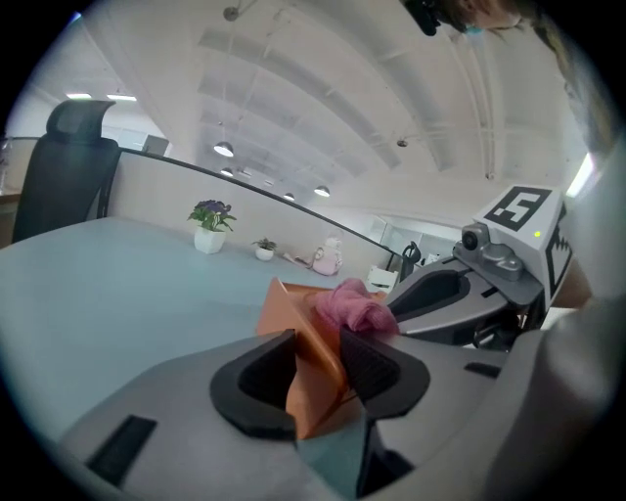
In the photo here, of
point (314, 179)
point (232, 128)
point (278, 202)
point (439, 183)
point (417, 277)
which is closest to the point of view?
point (417, 277)

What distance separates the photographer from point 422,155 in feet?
8.577

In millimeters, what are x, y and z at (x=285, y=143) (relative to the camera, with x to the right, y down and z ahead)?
(-888, -3307, 3818)

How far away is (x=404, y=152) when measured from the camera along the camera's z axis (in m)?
2.856

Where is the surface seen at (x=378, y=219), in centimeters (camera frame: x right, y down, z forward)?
(223.2, -115.2, 487.3)

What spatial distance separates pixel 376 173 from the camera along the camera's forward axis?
400.4 centimetres

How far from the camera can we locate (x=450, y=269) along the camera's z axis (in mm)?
113

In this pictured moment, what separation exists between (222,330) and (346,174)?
5.407 meters

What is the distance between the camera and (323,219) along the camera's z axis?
76.6 cm

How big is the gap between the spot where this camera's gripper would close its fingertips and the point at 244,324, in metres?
0.140

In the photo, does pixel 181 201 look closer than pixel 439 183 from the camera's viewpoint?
Yes

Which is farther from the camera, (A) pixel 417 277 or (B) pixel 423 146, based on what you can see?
(B) pixel 423 146

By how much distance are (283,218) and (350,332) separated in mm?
613

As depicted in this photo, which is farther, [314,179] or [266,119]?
[314,179]

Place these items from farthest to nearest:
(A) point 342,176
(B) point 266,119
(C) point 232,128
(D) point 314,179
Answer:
(D) point 314,179 → (A) point 342,176 → (C) point 232,128 → (B) point 266,119

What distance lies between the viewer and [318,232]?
76.8 cm

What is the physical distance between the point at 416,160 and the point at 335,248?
405.3 centimetres

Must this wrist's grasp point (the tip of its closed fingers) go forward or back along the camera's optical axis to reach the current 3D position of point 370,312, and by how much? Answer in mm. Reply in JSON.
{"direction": "back", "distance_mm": 21}

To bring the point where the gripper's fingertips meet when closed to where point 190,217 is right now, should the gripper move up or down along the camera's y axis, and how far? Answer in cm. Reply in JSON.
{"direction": "up", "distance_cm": 14.6}

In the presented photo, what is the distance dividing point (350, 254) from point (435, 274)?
814 mm

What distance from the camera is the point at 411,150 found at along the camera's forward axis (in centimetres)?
266.5

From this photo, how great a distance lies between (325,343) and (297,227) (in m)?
0.633

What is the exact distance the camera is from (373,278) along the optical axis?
2.910 feet

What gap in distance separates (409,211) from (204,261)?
4.067 m

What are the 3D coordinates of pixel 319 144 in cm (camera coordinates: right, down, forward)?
(13.9, -308.4, 364.2)

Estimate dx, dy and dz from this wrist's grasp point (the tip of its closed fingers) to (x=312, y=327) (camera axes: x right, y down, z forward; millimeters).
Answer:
(-10, 8, 2)

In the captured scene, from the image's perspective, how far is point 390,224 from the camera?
4.786m
